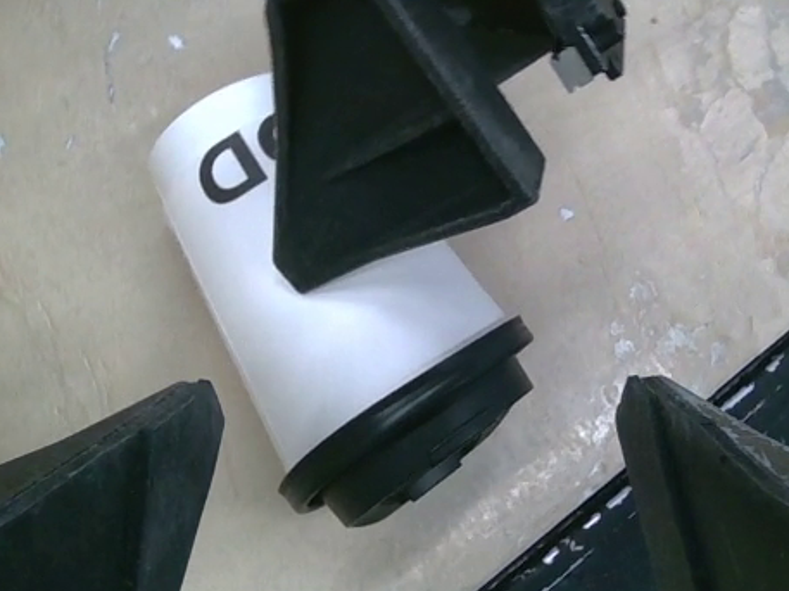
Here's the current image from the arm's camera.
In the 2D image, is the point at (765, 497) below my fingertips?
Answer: yes
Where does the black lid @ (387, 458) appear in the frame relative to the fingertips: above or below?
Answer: below
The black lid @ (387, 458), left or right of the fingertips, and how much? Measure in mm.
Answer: left: 11 millimetres
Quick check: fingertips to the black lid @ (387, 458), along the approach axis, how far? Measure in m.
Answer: 0.009 metres
